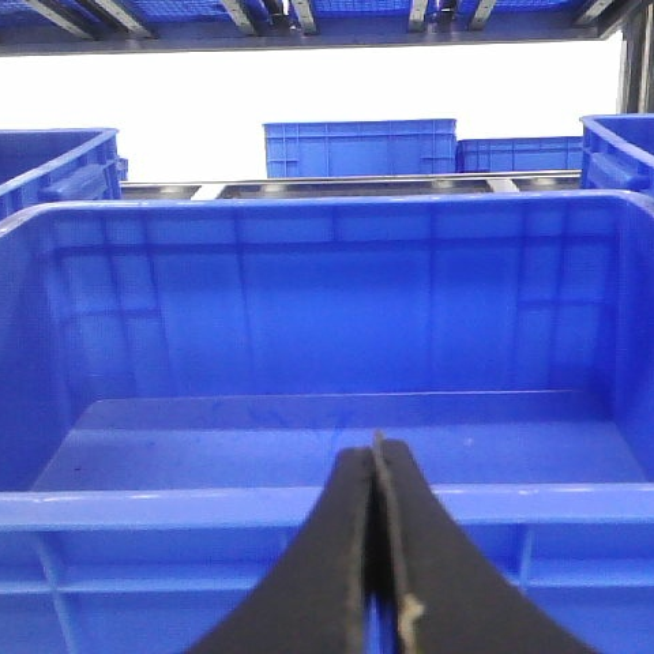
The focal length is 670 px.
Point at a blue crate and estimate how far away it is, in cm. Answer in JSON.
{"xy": [382, 146], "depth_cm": 149.3}
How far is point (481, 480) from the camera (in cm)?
44.0
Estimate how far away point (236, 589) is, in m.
0.202
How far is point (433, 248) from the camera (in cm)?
48.2
